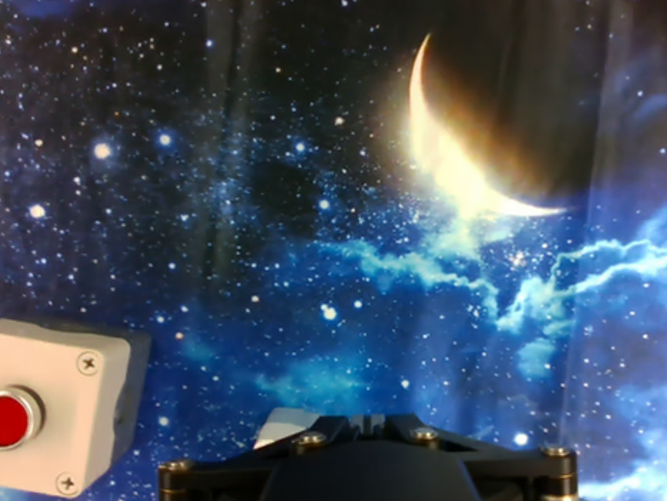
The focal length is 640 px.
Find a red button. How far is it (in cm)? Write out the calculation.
Location: (32, 404)
Opposite edges: (0, 391), (14, 447)
Apparent size = sqrt((14 - 0)**2 + (447 - 391)**2) = 58 px
Physical size ~ 2.7 cm
Depth = focal length * physical size / apparent size = 640 * 2.7 / 58 = 29.8 cm
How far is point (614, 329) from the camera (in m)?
0.413
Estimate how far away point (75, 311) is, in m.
0.398
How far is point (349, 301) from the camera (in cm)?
40.5
